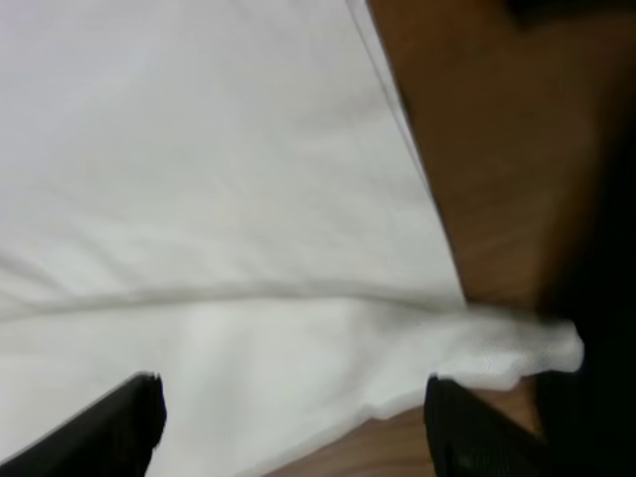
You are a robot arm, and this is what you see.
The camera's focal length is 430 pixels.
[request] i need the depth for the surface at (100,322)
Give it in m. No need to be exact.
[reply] 0.33 m
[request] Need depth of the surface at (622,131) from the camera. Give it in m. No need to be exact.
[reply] 0.24 m
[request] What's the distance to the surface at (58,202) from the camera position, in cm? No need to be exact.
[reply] 32 cm
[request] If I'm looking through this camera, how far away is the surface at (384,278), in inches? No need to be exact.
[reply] 11 in
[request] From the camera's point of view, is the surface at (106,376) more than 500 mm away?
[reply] No
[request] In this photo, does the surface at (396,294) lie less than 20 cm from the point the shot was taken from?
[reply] No
